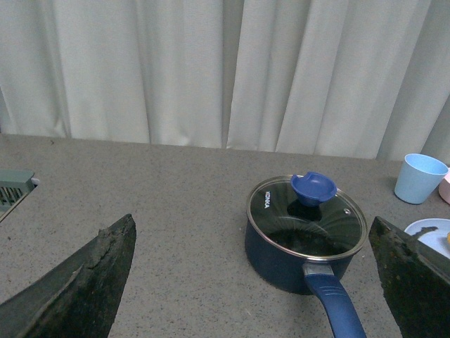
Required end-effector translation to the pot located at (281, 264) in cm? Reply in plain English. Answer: 6.2 cm right, 21.1 cm down and 17.2 cm forward to reach the pot located at (281, 264).
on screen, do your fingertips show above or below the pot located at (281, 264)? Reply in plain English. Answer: In the picture, the fingertips are above the pot located at (281, 264).
